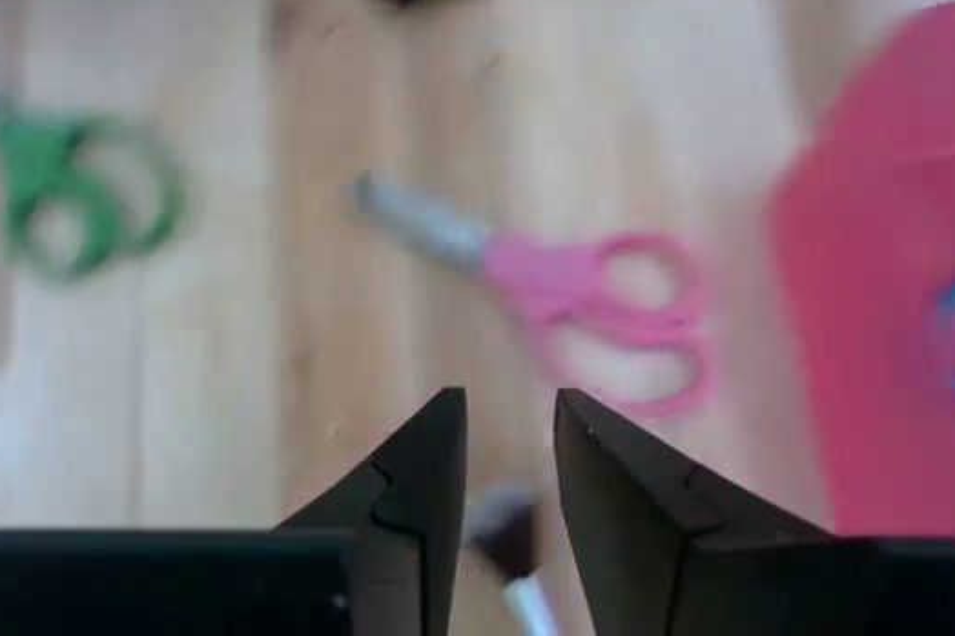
Which side of the green scissors at (37, 143), left or right in the camera view, faces away from the pink scissors at (547, 277)?
a) left
b) right
a
If this photo were rotated 180 degrees, which side of the thin dark-handled brush at (502, 516) would the green scissors at (37, 143) be on: left or right?
a) left
b) right
b
When handing tools across in bottom-to-top image order, which of the green scissors at (37, 143) or the pink scissors at (547, 277) passes over last?
a) the pink scissors
b) the green scissors
b
Would a line sliding down from the top of the photo reach the green scissors at (37, 143) before the pink scissors at (547, 277)?
a) yes
b) no
a
